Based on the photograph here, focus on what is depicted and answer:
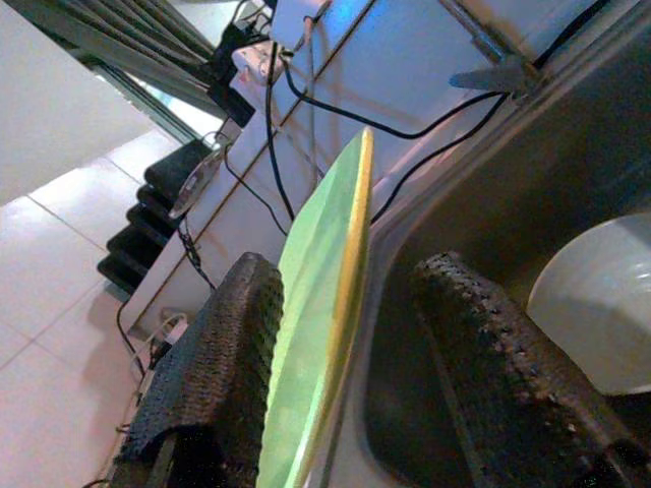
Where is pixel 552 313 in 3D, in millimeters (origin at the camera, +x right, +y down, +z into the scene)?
(221, 73, 388)

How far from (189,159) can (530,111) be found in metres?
0.626

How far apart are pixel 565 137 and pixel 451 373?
42.5cm

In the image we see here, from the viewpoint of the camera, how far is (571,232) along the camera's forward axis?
18.00 inches

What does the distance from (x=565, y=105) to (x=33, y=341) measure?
95.8cm

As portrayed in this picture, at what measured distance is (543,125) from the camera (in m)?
0.417

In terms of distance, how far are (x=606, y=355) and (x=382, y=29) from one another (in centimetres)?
41.6

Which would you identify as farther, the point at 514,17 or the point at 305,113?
the point at 305,113

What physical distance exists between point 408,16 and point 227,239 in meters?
0.446

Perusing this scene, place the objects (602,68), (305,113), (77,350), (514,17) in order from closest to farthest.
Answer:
(602,68)
(514,17)
(305,113)
(77,350)

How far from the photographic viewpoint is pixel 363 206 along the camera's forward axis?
105mm

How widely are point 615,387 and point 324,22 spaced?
1.567 ft

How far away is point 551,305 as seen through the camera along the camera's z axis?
0.392 meters

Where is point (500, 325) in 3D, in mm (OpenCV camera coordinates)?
(31, 15, 70)

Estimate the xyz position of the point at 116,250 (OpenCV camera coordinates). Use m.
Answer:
(-0.435, 0.026, 0.845)

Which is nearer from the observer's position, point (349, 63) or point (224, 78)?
point (349, 63)

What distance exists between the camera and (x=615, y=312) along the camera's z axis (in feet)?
1.153

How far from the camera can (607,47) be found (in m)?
0.375

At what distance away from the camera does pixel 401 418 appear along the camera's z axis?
324 mm

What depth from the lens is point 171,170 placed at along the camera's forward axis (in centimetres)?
75.4

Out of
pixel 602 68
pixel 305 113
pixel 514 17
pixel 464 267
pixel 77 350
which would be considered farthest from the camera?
pixel 77 350

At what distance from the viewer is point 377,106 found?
0.534 metres

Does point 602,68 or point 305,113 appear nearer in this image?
point 602,68
